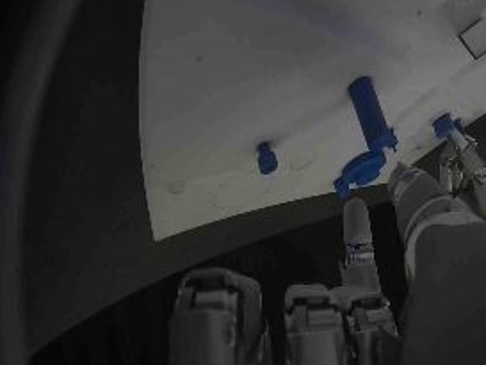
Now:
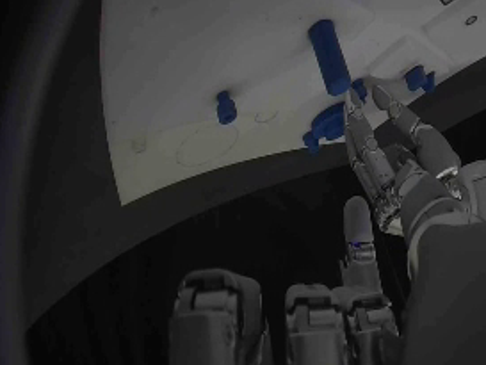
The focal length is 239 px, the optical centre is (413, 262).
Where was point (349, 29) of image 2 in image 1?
[386, 84]
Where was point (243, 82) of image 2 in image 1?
[282, 134]
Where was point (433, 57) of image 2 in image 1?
[460, 105]
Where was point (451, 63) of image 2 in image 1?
[475, 108]
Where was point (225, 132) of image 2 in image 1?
[261, 178]
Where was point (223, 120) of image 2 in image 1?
[264, 170]
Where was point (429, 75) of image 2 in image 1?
[456, 121]
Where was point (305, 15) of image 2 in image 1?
[346, 72]
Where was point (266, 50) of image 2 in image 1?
[307, 104]
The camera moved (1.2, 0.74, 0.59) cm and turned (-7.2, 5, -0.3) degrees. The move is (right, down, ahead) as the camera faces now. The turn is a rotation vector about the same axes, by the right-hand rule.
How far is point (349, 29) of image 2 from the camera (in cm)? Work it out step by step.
Match in image 1: (386, 84)
Lens distortion: too large to triangulate
Estimated depth ≈ 12.8 cm
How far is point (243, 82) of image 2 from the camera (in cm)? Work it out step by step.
Match in image 1: (282, 134)
Lens distortion: too large to triangulate
Estimated depth ≈ 11.5 cm
